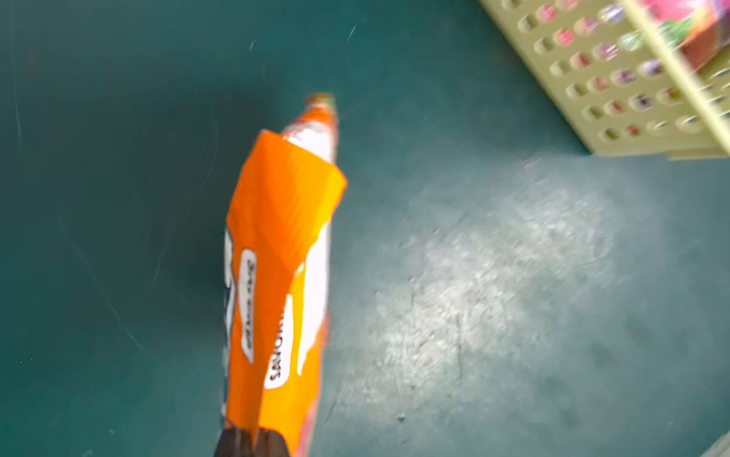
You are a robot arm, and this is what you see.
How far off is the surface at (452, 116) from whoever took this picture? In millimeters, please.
303 millimeters
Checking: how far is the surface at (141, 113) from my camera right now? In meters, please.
0.267 meters
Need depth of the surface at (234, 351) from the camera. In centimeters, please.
9.5 centimeters
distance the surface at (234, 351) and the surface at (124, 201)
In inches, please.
8.8 inches
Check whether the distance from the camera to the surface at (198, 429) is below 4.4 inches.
no
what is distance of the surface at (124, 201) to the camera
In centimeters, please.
27.0 centimeters
